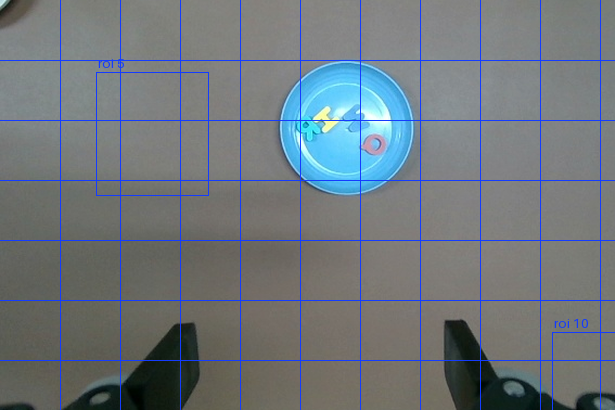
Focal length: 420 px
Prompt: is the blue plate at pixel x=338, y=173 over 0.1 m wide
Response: yes

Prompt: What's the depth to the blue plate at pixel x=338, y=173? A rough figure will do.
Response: 0.64 m

